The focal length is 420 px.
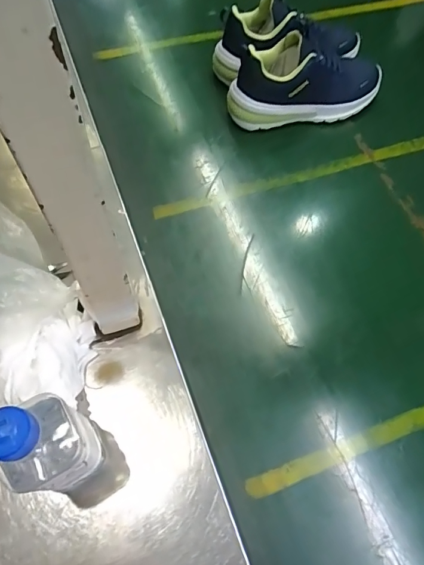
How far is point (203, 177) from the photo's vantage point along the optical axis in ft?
1.943

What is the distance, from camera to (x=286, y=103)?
60.9 cm

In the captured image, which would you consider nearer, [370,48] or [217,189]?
[217,189]

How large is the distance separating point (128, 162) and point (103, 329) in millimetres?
307

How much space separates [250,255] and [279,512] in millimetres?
292

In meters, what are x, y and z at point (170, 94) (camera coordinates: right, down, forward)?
(-0.067, -0.302, 0.670)

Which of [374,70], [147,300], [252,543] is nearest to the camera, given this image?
[252,543]

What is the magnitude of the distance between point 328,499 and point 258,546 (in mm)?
80

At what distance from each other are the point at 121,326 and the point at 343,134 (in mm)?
470

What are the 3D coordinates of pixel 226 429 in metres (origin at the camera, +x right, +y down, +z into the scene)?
(0.015, 0.154, 0.435)

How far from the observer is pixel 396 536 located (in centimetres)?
40.1

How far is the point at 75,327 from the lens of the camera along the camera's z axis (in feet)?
1.413

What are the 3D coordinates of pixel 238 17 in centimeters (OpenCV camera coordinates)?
(3.9, -38.9, 61.1)

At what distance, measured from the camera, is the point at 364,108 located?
25.78 inches

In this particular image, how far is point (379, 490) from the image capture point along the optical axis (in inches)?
16.54

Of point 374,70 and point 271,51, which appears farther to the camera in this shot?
point 374,70

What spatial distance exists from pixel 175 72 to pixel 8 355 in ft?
1.866

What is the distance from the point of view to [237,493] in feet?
1.363

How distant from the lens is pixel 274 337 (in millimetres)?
499

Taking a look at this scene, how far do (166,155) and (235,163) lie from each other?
10.8 centimetres

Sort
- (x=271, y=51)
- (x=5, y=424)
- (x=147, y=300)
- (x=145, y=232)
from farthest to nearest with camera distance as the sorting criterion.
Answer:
(x=271, y=51) → (x=145, y=232) → (x=147, y=300) → (x=5, y=424)

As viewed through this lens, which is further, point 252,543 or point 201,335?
point 201,335

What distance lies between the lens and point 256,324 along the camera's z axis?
50.3 centimetres
